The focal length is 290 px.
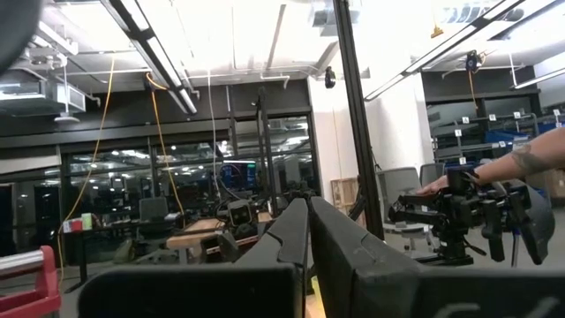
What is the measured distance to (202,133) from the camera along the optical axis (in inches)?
196.07

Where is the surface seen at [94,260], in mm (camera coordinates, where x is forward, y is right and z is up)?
(4525, -3030, -1570)

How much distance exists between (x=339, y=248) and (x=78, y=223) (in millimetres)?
5075

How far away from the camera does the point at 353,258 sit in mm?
62

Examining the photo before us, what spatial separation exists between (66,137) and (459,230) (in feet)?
18.81

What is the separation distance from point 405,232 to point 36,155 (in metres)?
5.66

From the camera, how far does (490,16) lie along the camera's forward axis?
247.7 cm

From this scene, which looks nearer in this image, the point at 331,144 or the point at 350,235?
the point at 350,235

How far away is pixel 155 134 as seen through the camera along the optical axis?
4.90 metres

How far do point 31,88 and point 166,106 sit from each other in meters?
1.78

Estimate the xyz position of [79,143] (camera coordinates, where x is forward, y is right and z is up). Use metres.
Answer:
(4.749, -3.445, 0.307)

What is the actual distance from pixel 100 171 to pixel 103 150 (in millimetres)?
361

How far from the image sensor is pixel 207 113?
16.499ft

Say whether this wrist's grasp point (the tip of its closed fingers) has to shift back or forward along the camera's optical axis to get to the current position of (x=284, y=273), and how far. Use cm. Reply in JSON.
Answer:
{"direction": "back", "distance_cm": 7.4}

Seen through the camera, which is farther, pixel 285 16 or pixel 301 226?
pixel 285 16

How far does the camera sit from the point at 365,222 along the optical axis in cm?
82.0

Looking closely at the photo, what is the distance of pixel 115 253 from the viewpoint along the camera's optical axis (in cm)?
454.9

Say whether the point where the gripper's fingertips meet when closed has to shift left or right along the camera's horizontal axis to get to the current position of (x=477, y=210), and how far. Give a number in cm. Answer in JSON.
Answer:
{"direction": "right", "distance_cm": 52.2}

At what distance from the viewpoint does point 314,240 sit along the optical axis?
0.09m

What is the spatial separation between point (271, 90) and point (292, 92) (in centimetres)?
39.1

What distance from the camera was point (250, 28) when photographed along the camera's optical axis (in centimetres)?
355.5

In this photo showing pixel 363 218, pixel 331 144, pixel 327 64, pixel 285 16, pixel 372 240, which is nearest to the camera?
pixel 372 240

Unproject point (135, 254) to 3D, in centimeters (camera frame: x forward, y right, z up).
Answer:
(454.1, -238.2, -148.6)

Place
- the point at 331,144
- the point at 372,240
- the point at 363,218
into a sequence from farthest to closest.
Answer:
the point at 331,144 > the point at 363,218 > the point at 372,240

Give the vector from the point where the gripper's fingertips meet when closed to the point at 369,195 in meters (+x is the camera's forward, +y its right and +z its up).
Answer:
(0.689, 0.227, -0.075)

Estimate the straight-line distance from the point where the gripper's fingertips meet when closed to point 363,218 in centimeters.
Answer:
75.8

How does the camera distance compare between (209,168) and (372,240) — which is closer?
(372,240)
